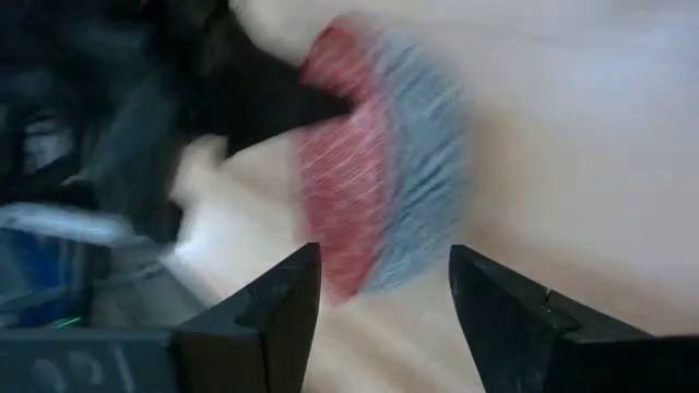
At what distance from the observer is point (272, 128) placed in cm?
15.8

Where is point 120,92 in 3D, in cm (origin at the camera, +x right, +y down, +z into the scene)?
(-8.0, -3.7, 12.0)

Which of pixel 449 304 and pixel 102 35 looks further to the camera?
pixel 449 304

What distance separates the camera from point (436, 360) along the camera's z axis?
0.19m

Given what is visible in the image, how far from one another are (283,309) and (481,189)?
0.12 m

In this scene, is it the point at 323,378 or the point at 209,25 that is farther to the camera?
the point at 323,378

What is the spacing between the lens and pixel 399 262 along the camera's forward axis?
0.572 feet

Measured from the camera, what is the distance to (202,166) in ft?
1.04

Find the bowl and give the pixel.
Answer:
(382, 186)

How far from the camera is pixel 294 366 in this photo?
7.6 centimetres

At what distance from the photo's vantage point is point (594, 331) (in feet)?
0.19

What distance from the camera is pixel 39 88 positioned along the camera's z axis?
11.4cm

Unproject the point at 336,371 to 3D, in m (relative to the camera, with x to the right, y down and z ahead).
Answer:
(-0.012, 0.116, 0.237)

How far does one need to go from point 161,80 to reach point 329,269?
114 millimetres

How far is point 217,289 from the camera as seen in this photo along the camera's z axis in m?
0.32

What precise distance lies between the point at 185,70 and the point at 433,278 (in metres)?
0.15

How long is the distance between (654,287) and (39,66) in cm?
22.0

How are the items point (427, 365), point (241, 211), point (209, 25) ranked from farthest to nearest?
point (241, 211) > point (427, 365) > point (209, 25)
